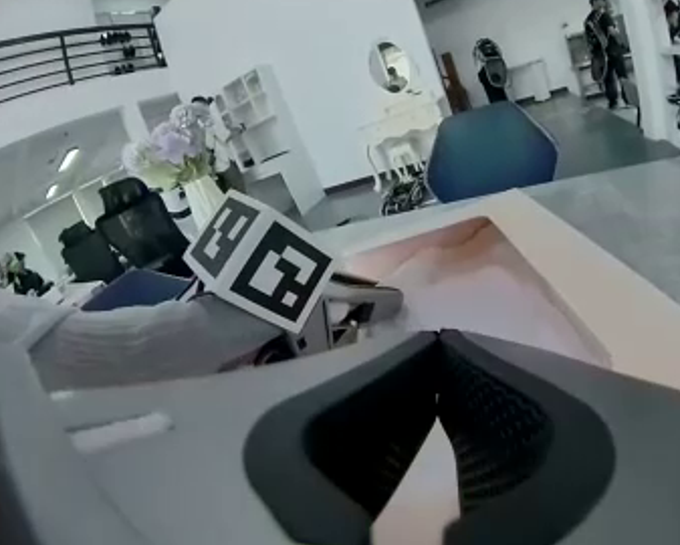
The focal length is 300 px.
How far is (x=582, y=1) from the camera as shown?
2338mm

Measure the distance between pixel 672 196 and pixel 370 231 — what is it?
0.499 metres

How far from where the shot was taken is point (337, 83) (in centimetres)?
317.2

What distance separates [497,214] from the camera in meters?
0.297

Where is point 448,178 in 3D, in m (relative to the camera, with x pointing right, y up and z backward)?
(0.354, 0.306, -0.938)

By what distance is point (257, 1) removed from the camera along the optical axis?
9.747ft

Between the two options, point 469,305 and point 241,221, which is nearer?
point 241,221

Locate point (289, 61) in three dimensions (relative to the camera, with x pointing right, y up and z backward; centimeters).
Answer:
(-77.3, 247.3, -326.7)

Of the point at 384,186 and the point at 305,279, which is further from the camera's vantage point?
the point at 384,186

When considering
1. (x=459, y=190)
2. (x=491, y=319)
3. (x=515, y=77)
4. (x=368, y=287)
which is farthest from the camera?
(x=515, y=77)

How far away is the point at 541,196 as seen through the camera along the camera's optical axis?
38.5 cm

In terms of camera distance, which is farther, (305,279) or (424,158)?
(424,158)

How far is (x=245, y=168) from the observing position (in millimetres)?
4097

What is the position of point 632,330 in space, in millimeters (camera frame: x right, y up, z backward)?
(157, -45, -125)

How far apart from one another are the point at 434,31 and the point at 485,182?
15.288 feet

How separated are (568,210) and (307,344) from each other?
357mm

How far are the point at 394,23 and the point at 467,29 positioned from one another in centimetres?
209.0

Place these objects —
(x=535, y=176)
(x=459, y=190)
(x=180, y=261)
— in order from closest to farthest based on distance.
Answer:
(x=535, y=176), (x=459, y=190), (x=180, y=261)

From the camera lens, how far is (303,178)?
3.958 m

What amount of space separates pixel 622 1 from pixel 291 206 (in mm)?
4147

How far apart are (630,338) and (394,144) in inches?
130.04

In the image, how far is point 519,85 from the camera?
12.002 ft

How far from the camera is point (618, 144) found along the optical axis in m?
1.640
